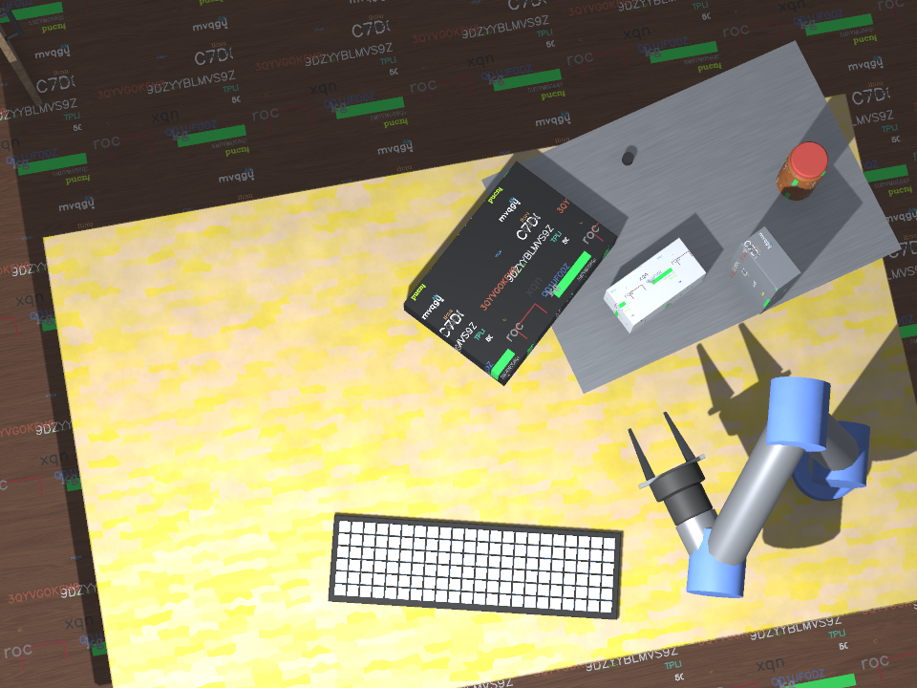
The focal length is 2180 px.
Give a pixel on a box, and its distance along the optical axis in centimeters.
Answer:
[510,273], 331.4 centimeters

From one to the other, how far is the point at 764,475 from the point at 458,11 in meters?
1.741

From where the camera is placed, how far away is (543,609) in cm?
325.9

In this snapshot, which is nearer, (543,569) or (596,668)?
(543,569)

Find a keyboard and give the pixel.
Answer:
[475,567]

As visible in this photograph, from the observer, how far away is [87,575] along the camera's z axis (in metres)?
4.155

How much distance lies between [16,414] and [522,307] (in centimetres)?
132.9

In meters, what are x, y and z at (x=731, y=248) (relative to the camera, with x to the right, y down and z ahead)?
(0.423, -0.148, 3.380)

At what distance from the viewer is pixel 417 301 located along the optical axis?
3.305m

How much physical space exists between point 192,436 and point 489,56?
134.5 centimetres

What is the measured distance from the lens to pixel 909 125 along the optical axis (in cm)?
433.7

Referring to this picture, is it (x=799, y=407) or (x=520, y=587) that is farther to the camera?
(x=520, y=587)

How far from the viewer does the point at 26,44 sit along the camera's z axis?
4353mm

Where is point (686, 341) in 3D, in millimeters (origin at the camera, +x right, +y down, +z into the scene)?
(351, -4, 3352)

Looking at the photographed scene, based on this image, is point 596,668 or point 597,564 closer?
point 597,564

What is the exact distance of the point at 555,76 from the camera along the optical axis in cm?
435.0

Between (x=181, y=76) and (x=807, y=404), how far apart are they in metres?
1.906

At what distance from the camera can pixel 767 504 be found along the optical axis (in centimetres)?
293.1

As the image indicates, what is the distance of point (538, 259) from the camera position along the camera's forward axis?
3.319 m
